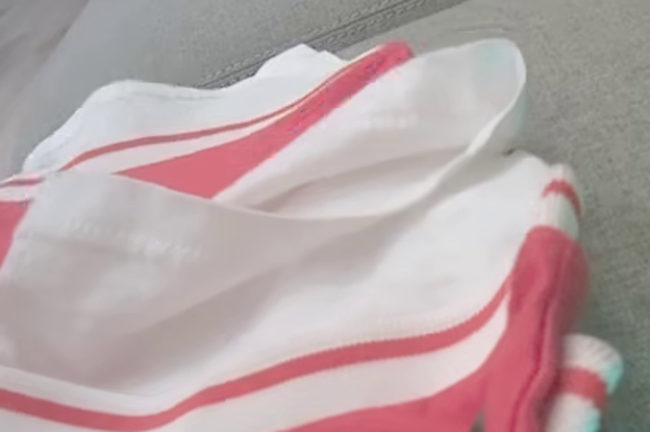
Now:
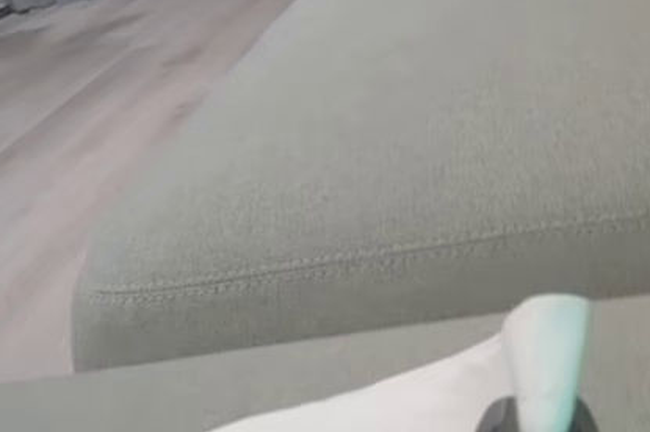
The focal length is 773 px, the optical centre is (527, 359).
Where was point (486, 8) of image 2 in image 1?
out of view
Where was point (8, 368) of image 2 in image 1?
out of view
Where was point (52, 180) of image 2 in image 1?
out of view
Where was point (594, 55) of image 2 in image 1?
out of view
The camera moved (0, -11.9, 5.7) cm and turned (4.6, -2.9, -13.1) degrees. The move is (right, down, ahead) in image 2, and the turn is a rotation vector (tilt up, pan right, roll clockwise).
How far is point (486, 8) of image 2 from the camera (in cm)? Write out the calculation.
Match in image 1: out of view, so can't triangulate
Depth by eye ≈ 66.3 cm
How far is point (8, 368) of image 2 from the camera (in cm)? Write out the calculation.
Match in image 1: out of view, so can't triangulate
Depth by eye ≈ 103.9 cm
